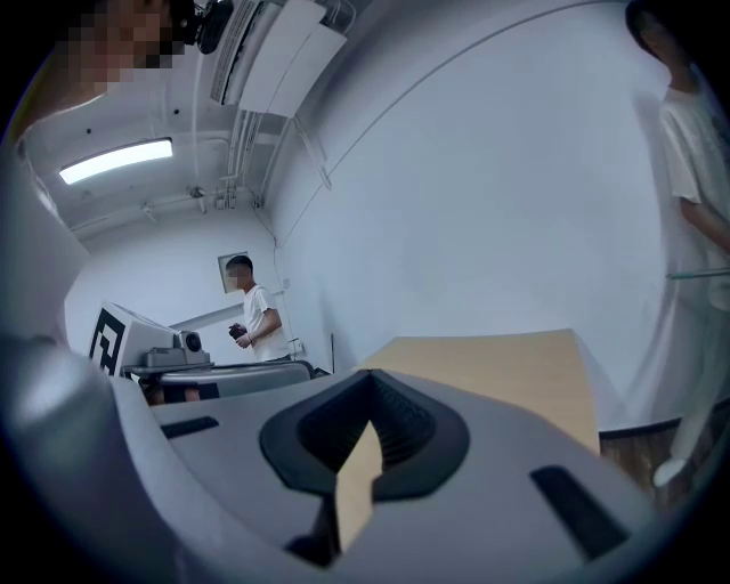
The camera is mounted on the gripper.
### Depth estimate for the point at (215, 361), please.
The depth is 1.87m.

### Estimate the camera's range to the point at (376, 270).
Approximately 1.14m.

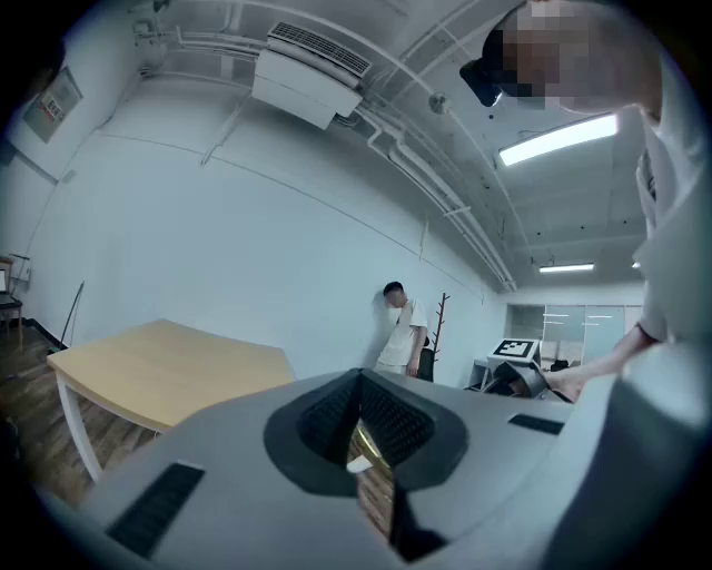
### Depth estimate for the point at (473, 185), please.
The depth is 2.16m.

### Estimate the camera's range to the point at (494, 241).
Approximately 2.52m.

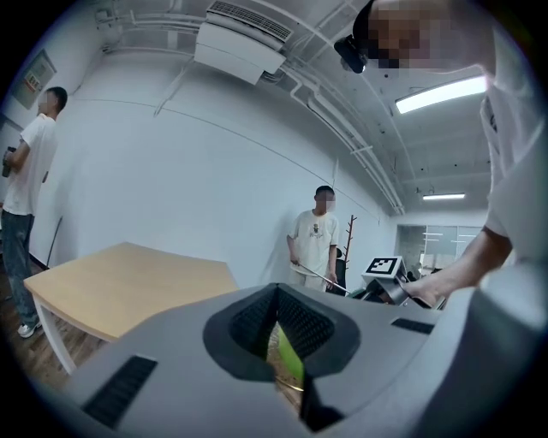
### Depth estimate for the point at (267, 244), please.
The depth is 1.44m.

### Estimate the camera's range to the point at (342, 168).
Approximately 2.10m.

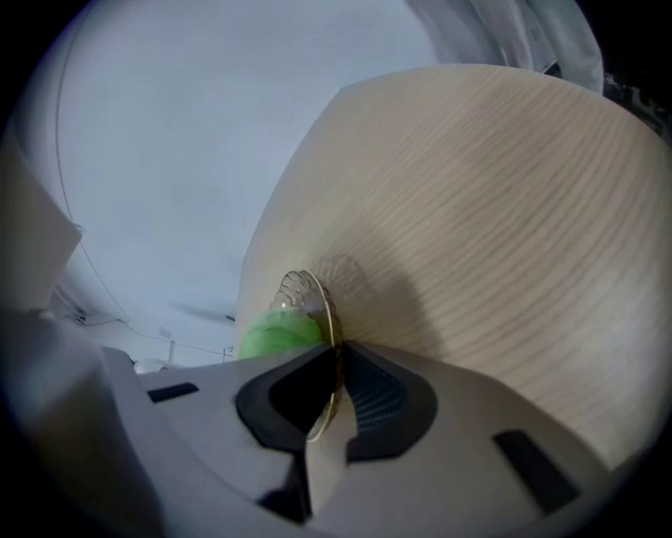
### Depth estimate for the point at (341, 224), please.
The depth is 0.16m.

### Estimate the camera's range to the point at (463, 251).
Approximately 0.07m.

